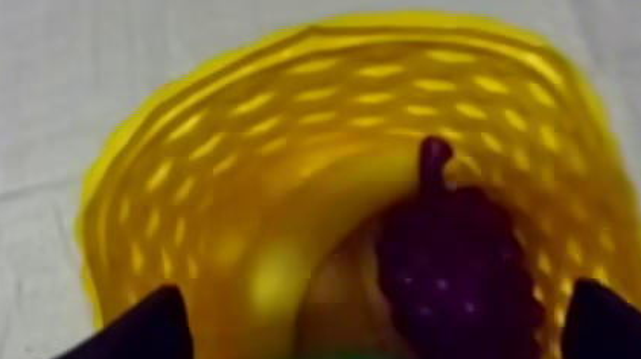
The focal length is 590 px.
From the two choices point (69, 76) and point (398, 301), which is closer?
point (398, 301)

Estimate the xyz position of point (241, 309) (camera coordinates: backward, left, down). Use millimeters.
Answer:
(-238, 33, 53)

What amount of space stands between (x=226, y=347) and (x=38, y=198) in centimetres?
14.2

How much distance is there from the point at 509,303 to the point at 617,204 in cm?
6.2

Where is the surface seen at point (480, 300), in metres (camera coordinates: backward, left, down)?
(-0.222, -0.062, 0.048)

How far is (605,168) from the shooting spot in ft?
0.62

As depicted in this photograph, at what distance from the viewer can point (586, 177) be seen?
20.2 centimetres

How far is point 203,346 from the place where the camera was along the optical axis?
0.23 m

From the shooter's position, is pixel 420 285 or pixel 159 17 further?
pixel 159 17

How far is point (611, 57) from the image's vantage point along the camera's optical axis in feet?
0.97

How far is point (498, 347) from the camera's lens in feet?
0.73

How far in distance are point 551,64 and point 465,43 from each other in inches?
1.25

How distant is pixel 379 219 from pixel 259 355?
0.08 meters

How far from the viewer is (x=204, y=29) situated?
0.31 metres

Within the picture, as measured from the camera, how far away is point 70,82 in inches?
12.19

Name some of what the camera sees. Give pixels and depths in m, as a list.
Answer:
- grapes (459, 285): 0.224 m
- yellow basket (177, 193): 0.212 m

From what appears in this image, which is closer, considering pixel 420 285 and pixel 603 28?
pixel 420 285

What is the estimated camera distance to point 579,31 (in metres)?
0.30
